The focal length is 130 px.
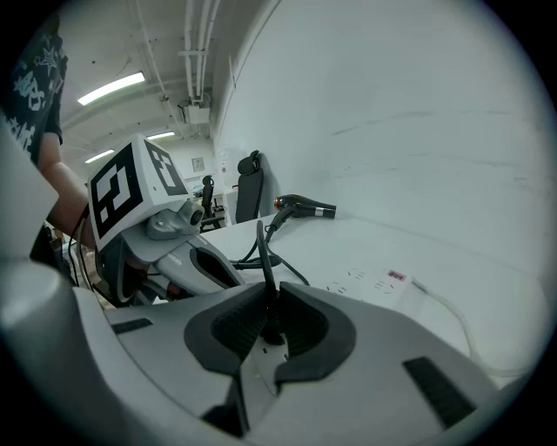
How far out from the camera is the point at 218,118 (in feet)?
7.96

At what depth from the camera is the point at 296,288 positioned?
9.0 cm

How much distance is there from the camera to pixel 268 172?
0.97m

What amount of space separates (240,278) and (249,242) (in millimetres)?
231

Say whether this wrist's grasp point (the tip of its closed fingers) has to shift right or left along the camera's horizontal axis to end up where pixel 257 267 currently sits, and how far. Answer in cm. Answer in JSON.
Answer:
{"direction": "left", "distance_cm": 2.8}

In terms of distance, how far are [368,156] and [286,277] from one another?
41.7 centimetres

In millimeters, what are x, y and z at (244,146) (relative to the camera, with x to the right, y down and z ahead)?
(-370, -823, 1342)

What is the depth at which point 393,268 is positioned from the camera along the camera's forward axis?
166 millimetres

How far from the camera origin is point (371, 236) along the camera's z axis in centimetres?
30.0

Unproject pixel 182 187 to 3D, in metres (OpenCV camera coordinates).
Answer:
(-0.098, -0.033, 0.117)

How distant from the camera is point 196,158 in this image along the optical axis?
406.7 centimetres

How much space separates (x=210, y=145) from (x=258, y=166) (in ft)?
15.11

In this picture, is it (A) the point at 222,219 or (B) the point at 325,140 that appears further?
(A) the point at 222,219

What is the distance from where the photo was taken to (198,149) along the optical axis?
4053mm

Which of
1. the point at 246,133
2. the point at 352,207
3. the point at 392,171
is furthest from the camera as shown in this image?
the point at 246,133

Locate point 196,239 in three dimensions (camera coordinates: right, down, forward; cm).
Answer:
(-9.2, 2.3, 13.5)

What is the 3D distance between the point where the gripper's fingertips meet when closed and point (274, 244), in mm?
235

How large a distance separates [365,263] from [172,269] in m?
0.28

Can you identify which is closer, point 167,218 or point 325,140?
point 167,218

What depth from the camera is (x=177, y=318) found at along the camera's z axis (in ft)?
0.14

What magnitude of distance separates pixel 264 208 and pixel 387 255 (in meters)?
1.05

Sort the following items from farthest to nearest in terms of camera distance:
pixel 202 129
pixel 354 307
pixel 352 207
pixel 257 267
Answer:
pixel 202 129 → pixel 352 207 → pixel 257 267 → pixel 354 307

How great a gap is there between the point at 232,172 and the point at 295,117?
0.99m

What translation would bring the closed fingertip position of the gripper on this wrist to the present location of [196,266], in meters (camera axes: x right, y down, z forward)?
(-0.064, -0.012, -0.006)

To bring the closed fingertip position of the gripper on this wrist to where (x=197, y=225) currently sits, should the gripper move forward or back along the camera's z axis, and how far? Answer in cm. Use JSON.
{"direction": "forward", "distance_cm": 2.7}

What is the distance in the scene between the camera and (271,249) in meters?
0.32

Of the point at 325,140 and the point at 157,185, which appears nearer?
the point at 157,185
